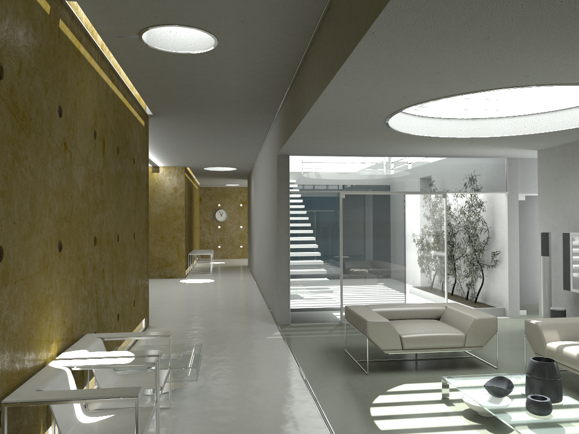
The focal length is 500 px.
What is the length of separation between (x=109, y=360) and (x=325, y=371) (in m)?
2.65

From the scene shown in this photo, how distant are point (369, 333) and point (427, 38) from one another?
3266 mm

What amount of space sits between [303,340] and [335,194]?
2.44 m

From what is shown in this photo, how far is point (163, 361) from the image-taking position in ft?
15.6

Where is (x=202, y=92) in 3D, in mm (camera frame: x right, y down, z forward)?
(-1124, -1604, 6451)

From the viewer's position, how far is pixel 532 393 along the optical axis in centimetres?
394

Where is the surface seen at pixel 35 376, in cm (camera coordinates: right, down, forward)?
(-158, 99, 312)

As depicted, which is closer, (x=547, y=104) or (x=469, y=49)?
(x=469, y=49)

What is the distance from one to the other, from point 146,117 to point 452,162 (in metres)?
5.00

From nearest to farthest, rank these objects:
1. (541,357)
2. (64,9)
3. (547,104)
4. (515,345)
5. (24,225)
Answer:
1. (24,225)
2. (64,9)
3. (541,357)
4. (547,104)
5. (515,345)

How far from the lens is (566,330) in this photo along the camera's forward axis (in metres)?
5.11

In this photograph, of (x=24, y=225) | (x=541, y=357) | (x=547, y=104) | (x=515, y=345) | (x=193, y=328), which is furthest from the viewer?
(x=193, y=328)

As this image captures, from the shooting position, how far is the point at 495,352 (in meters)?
6.20

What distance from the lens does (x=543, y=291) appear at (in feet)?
23.2

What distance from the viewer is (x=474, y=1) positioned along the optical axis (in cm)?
248

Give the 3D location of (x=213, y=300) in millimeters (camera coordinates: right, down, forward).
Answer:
(-1595, 1749, 10518)

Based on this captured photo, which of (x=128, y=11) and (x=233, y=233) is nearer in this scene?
(x=128, y=11)

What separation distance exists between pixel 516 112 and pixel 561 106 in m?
0.50

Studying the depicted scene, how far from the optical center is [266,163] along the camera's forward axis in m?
10.1

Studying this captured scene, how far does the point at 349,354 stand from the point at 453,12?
4433 millimetres

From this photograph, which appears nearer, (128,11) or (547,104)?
(128,11)

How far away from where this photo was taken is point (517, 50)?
3189 mm

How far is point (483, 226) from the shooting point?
848cm
